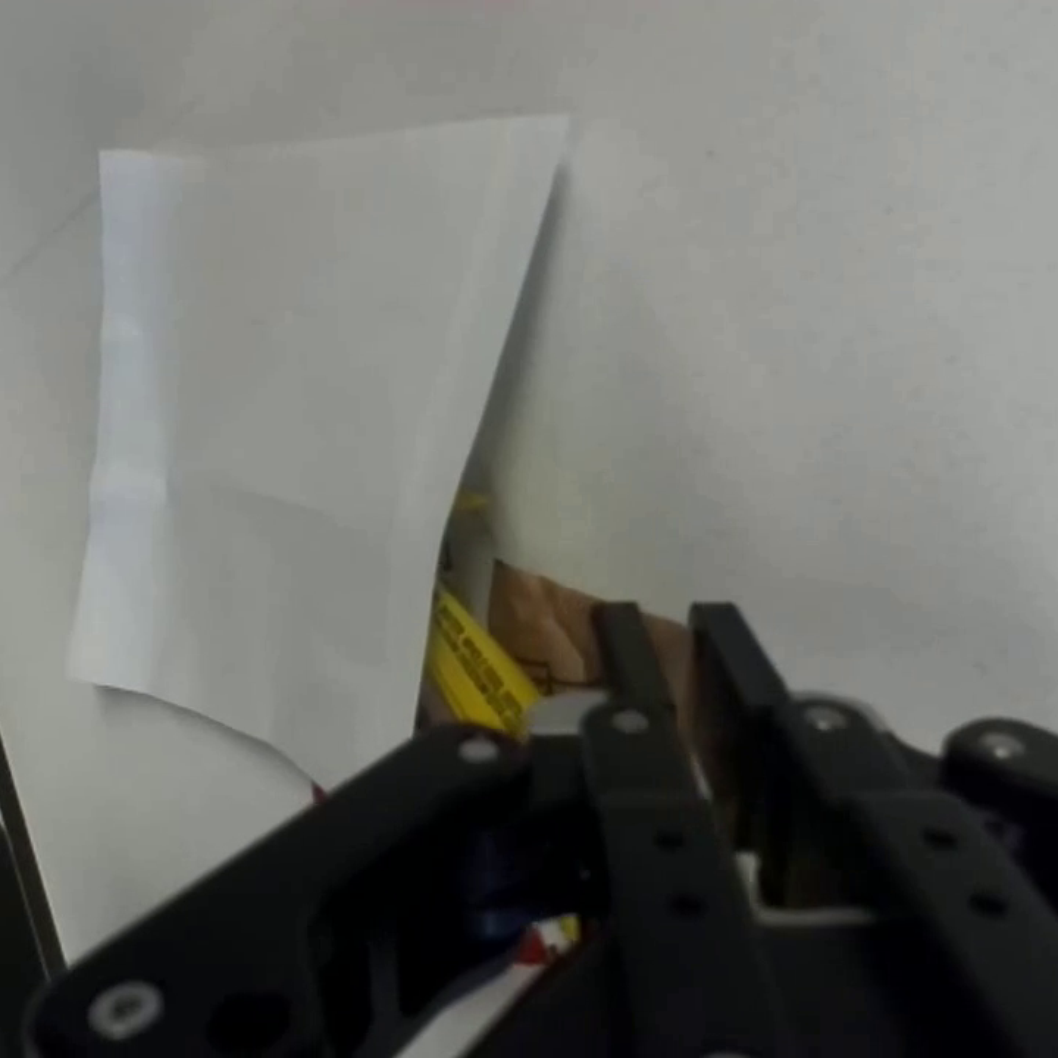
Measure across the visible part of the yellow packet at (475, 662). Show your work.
Physical size ≈ 1.3 cm
Endpoints: (441, 693), (497, 643)
Size in pixels = √((497 - 441)² + (693 - 643)²) = 75 px
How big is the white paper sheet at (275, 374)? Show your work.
Physical size ≈ 12.6 cm
Endpoints: (185, 707), (339, 139)
Size in pixels = √((339 - 185)² + (707 - 139)²) = 589 px
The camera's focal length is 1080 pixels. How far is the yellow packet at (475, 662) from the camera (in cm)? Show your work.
Depth = focal length × physical size / size in pixels = 1080 × 1.3 / 75 = 18.7 cm
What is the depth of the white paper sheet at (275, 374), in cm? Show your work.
Depth = focal length × physical size / size in pixels = 1080 × 12.6 / 589 = 23.1 cm
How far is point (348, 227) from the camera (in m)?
0.21
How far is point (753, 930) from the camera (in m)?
0.09
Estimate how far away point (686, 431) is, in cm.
18.0
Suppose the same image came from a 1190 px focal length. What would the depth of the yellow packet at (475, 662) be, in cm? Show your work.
Depth = focal length × physical size / size in pixels = 1190 × 1.3 / 75 = 20.6 cm
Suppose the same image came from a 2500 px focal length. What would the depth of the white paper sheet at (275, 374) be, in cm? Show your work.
Depth = focal length × physical size / size in pixels = 2500 × 12.6 / 589 = 53.5 cm
